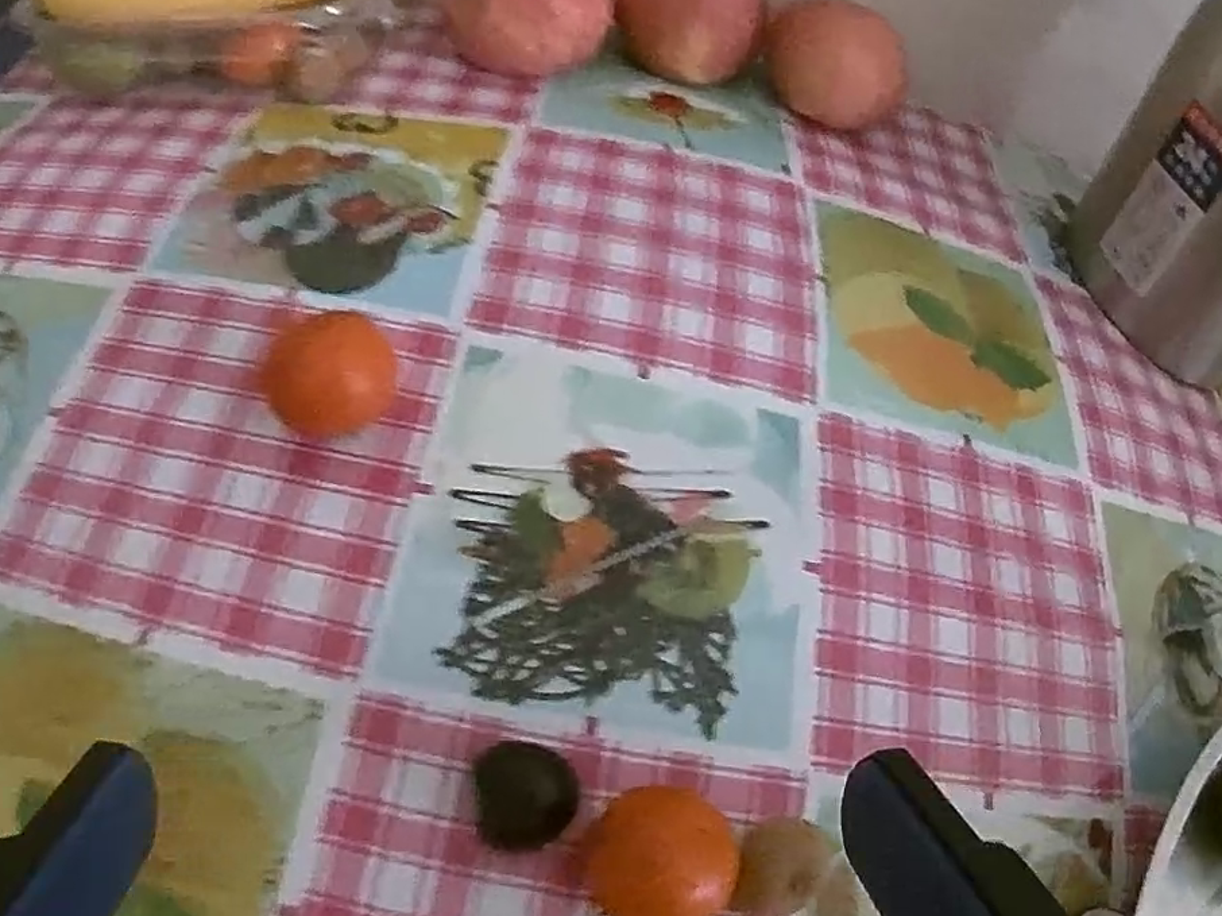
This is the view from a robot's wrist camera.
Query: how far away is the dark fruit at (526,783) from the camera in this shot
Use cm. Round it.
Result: Maybe 18 centimetres.
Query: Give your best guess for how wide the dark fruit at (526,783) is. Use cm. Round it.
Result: I'd say 2 centimetres.
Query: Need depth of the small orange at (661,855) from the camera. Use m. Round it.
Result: Depth: 0.16 metres.
